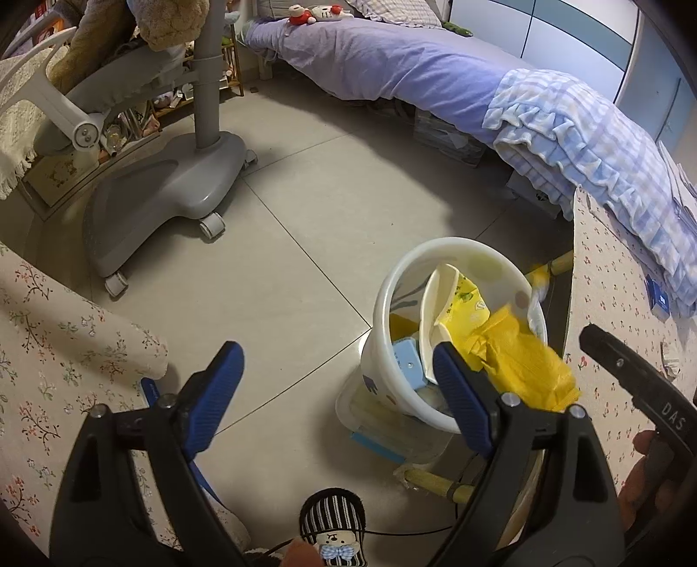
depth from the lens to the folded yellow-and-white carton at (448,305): 26.1 centimetres
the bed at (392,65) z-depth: 59.5 centimetres
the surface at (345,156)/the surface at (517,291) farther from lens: the surface at (345,156)
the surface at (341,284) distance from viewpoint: 57.5 centimetres
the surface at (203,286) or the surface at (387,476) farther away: the surface at (203,286)
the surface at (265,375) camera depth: 46.9 centimetres
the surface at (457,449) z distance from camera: 39.7 centimetres
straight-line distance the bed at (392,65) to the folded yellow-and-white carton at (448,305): 72.3 centimetres
